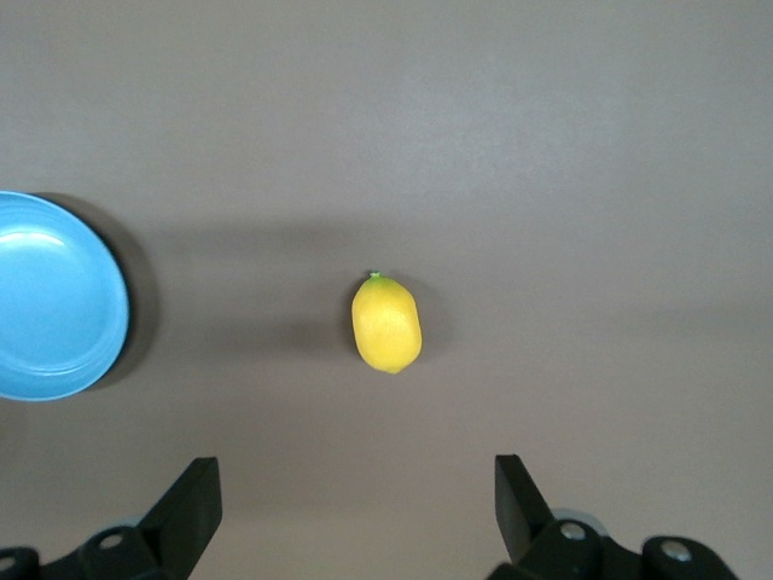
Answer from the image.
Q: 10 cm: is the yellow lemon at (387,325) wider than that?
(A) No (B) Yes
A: (A) No
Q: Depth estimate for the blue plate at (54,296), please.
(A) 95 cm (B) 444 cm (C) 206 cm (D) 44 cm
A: (D) 44 cm
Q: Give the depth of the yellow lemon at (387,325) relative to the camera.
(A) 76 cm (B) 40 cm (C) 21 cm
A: (B) 40 cm
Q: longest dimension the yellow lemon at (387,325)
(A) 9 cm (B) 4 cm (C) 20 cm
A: (A) 9 cm
